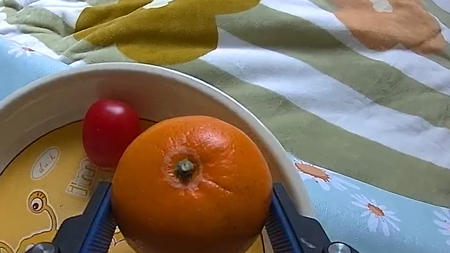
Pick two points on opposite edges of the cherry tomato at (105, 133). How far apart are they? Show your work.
Real size ≈ 3.6 cm
Edge pixels: (88, 157), (127, 103)
Apparent size = √((127 - 88)² + (157 - 103)²) = 67 px
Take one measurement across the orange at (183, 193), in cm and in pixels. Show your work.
Real size ≈ 5.4 cm
Edge pixels: (111, 188), (270, 200)
Apparent size = √((270 - 111)² + (200 - 188)²) = 159 px
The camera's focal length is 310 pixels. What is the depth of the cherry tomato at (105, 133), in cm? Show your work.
Distance = focal length · real size / apparent size = 310 · 3.6 / 67 = 16.7 cm
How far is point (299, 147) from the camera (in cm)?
36.9
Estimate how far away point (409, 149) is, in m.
0.348
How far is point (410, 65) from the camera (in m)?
0.415
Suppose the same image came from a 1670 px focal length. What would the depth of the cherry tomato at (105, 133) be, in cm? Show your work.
Distance = focal length · real size / apparent size = 1670 · 3.6 / 67 = 89.7 cm
